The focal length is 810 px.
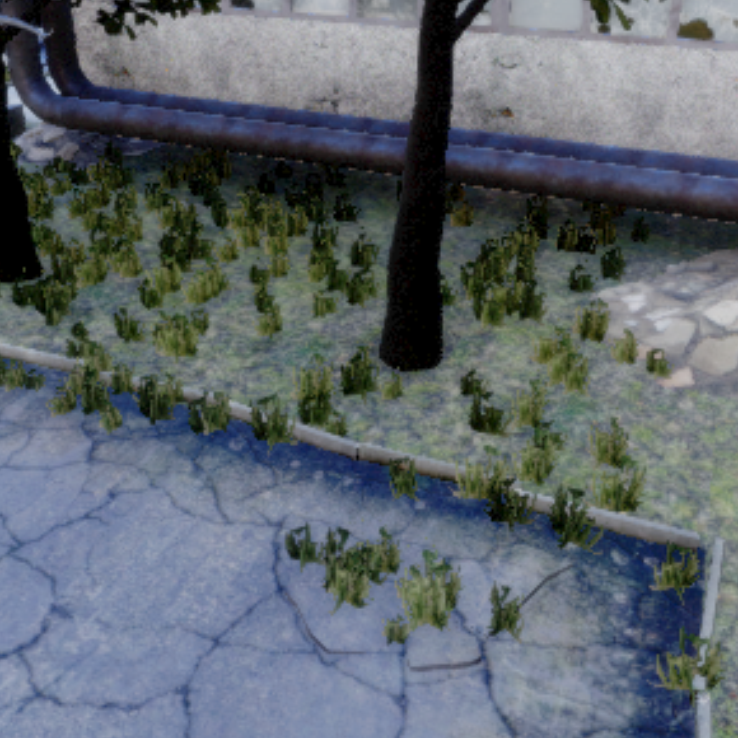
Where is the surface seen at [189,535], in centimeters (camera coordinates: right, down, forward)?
(-144, 128, 687)

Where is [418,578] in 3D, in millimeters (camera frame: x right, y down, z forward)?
(361, 1443, 6105)

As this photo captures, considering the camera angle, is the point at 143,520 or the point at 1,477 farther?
the point at 1,477

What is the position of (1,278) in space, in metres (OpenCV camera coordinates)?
(-4.86, -1.26, 10.78)

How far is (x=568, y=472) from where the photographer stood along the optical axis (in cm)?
756

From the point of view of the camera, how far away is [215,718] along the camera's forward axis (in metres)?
5.52

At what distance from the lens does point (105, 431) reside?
26.4 ft

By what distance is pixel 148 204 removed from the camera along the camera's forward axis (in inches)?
511

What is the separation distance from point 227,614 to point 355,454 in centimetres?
196

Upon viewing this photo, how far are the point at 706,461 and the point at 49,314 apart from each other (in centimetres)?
736

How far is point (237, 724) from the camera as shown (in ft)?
18.0

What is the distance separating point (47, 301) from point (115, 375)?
6.54 ft

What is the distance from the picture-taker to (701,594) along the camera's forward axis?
6.37m

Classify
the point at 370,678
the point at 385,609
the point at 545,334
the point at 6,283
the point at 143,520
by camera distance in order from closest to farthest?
the point at 370,678
the point at 385,609
the point at 143,520
the point at 545,334
the point at 6,283

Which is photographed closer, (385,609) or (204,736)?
(204,736)

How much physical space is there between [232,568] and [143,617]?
0.73 metres

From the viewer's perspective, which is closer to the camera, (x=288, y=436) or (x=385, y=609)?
(x=385, y=609)

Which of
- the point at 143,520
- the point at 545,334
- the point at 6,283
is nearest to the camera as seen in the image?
the point at 143,520

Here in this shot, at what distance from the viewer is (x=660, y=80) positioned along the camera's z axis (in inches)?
478

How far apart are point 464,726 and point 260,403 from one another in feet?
10.9

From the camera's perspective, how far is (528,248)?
36.1 feet

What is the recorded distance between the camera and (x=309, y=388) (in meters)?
8.33

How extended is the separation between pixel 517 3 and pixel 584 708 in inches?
459
